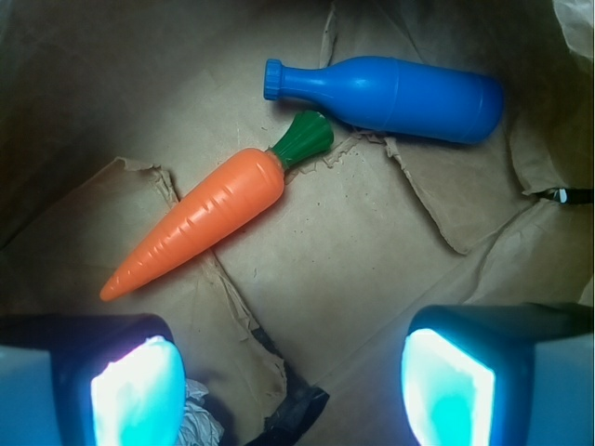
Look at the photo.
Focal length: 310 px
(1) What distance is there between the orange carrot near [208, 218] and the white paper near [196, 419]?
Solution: The 3D distance between the orange carrot and the white paper comes to 8.4 centimetres.
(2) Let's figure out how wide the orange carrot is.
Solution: The width across the orange carrot works out to 2.6 centimetres.
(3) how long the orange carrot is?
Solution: Physically, the orange carrot is about 12.7 centimetres in length.
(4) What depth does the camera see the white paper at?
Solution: The distance from the camera to the white paper is 12.3 centimetres.
